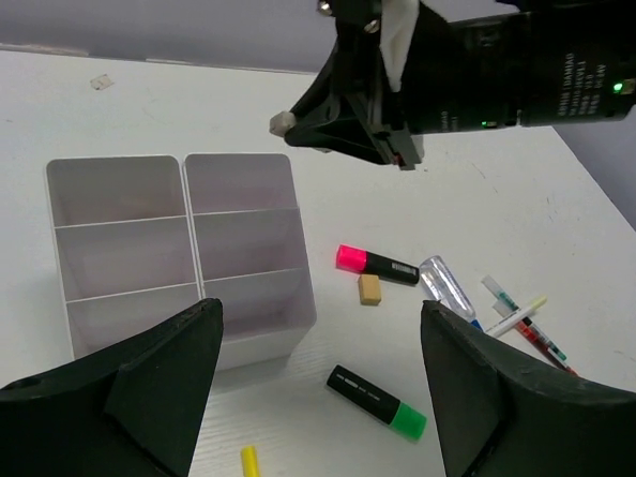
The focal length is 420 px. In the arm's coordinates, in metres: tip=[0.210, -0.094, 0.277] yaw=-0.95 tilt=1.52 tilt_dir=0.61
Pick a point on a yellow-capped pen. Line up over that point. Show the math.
Yellow-capped pen: pixel (248, 455)
Spot straight below the gripper: (226, 458)
Offset right in the picture: about 0.018 m
Offset up in the picture: about 0.003 m
Picture right, in the arm's axes = (cos(yaw), sin(yaw)) = (cos(-0.95), sin(-0.95)) = (0.582, -0.813)
Picture up, in the arm's axes = (-sin(yaw), cos(yaw)) = (0.813, 0.582)
Move = offset right * picture right + offset up * picture up = 0.018 * (0.582, -0.813) + 0.003 * (0.813, 0.582) = (0.013, -0.013) m
Target = tip + move = (0.210, -0.094) + (0.013, -0.013) = (0.223, -0.107) m
Distance to move = sqrt(0.013^2 + (-0.013)^2) = 0.018 m
Lined up before the move (within 0.02 m)? 0.018 < 0.02, so yes
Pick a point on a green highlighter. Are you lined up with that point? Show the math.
Green highlighter: pixel (405, 420)
Spot straight below the gripper: (226, 458)
Offset right in the picture: about 0.163 m
Offset up in the picture: about 0.043 m
Picture right, in the arm's axes = (cos(yaw), sin(yaw)) = (cos(-0.95), sin(-0.95)) = (0.582, -0.813)
Picture up, in the arm's axes = (-sin(yaw), cos(yaw)) = (0.813, 0.582)
Move = offset right * picture right + offset up * picture up = 0.163 * (0.582, -0.813) + 0.043 * (0.813, 0.582) = (0.130, -0.107) m
Target = tip + move = (0.210, -0.094) + (0.130, -0.107) = (0.340, -0.201) m
Distance to move = sqrt(0.130^2 + (-0.107)^2) = 0.168 m
Lined up (within 0.02 m)? 0.168 >= 0.02, so no
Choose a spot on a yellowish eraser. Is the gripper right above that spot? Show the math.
Yellowish eraser: pixel (369, 284)
Spot straight below the gripper: (226, 458)
Offset right in the picture: about 0.132 m
Offset up in the picture: about 0.193 m
Picture right, in the arm's axes = (cos(yaw), sin(yaw)) = (cos(-0.95), sin(-0.95)) = (0.582, -0.813)
Picture up, in the arm's axes = (-sin(yaw), cos(yaw)) = (0.813, 0.582)
Move = offset right * picture right + offset up * picture up = 0.132 * (0.582, -0.813) + 0.193 * (0.813, 0.582) = (0.234, 0.005) m
Target = tip + move = (0.210, -0.094) + (0.234, 0.005) = (0.444, -0.089) m
Distance to move = sqrt(0.234^2 + 0.005^2) = 0.234 m
Lined up (within 0.02 m)? 0.234 >= 0.02, so no
